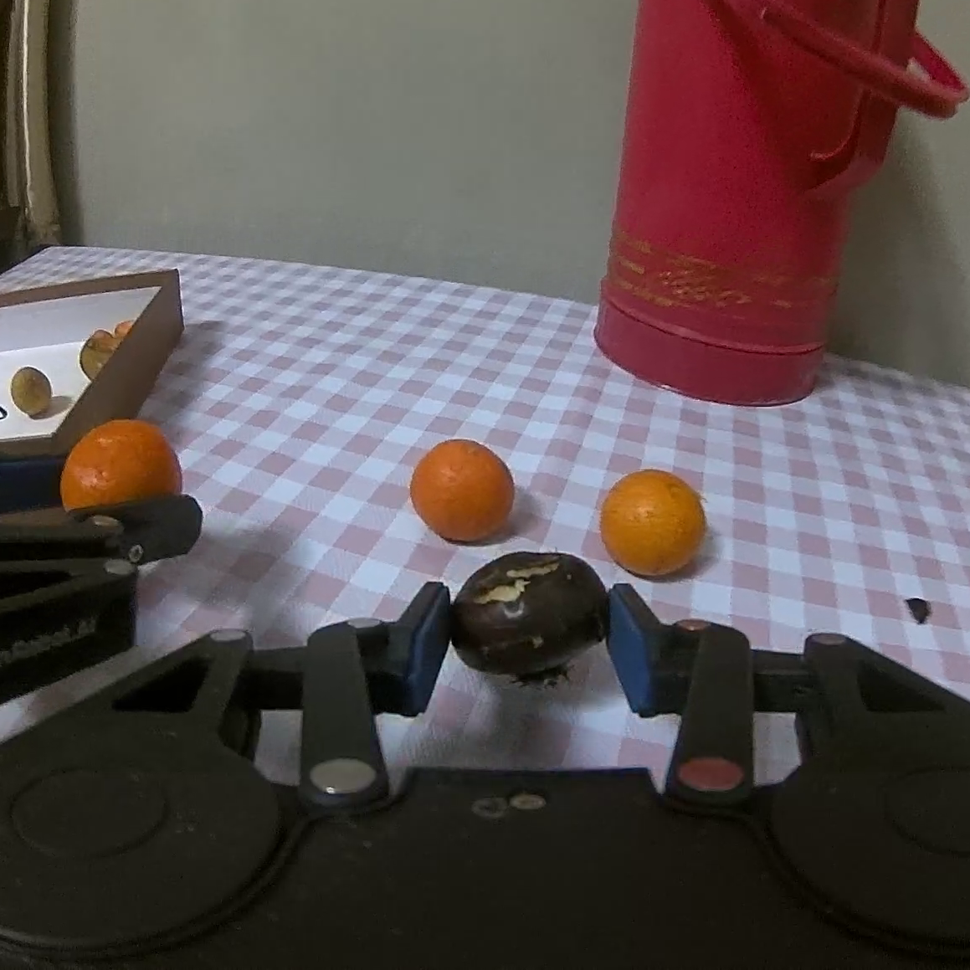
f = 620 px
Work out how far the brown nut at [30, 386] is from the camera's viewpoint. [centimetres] About 25.8 cm.
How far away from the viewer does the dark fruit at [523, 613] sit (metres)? 0.126 m.
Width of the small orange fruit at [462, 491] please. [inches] It's about 1.5 in across.
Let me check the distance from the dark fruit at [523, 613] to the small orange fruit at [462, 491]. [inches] Roughly 3.7 in in a straight line.
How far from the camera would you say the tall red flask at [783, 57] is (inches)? The tall red flask at [783, 57] sits about 9.3 in away.
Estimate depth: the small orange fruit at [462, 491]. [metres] The small orange fruit at [462, 491] sits about 0.216 m away.
